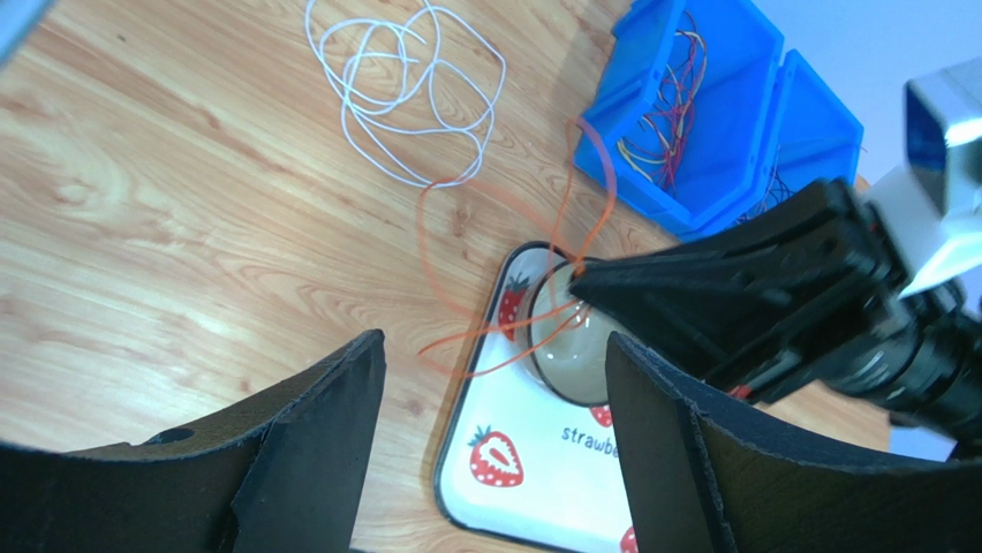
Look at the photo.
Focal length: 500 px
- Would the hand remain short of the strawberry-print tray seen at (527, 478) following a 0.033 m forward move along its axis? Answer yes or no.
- Yes.
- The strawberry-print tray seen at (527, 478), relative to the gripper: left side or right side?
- Horizontally, the strawberry-print tray seen at (527, 478) is offset from the gripper to the right.
